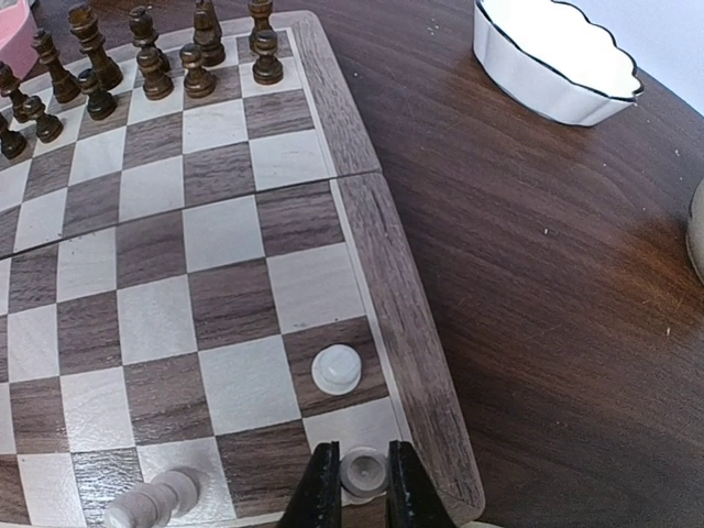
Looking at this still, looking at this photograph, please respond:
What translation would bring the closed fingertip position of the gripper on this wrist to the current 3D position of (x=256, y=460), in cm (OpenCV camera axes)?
(-3.5, 1.1, 1.6)

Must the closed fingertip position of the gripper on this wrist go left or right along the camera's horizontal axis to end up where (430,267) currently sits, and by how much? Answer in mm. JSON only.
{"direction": "right", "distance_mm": 32}

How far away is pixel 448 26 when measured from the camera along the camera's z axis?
0.845ft

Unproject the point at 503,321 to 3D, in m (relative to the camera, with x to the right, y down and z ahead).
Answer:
(0.068, 0.028, 0.163)

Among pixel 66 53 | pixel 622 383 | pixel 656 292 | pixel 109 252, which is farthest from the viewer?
pixel 66 53

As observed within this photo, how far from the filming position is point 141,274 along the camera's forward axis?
12.7 centimetres

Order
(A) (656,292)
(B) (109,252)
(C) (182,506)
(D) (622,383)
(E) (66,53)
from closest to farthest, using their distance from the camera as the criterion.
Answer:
(C) (182,506) < (B) (109,252) < (D) (622,383) < (A) (656,292) < (E) (66,53)

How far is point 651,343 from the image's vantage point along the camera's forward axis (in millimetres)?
167

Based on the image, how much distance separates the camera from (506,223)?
18.4 centimetres

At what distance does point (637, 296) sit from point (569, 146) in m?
0.109

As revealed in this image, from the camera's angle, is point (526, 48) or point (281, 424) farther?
point (526, 48)

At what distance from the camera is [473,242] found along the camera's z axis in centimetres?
17.7

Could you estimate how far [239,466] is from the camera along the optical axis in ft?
0.348

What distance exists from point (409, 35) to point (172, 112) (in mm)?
183

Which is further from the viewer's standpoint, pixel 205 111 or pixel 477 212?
pixel 477 212

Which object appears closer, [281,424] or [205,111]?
[281,424]

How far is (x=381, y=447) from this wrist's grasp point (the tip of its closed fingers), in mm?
24

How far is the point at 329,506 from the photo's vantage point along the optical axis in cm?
6.3

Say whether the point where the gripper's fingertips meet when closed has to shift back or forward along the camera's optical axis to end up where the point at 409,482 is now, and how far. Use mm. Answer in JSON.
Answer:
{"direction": "back", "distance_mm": 22}

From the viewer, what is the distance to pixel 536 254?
179 millimetres

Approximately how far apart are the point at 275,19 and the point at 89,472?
0.256 meters

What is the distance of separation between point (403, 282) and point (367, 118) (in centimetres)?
11.0

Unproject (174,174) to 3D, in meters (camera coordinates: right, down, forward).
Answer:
(-0.079, -0.037, 0.145)

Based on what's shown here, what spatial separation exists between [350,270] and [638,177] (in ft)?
0.777

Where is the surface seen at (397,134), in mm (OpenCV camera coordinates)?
(22, -70, 199)

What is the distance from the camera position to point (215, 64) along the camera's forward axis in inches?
6.88

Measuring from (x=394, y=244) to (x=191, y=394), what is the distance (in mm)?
92
